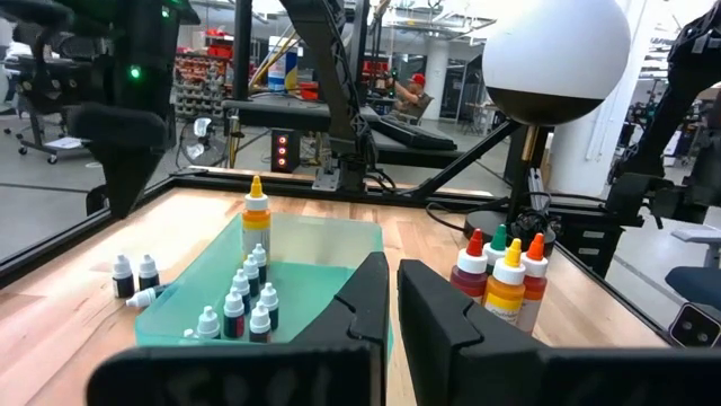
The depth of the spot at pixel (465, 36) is 429 cm.
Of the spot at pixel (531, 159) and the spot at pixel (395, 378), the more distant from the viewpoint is the spot at pixel (531, 159).
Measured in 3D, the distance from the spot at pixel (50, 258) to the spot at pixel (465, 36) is 462 cm.
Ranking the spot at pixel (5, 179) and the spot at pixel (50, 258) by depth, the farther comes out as the spot at pixel (5, 179).
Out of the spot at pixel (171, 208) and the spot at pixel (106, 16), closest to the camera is the spot at pixel (106, 16).
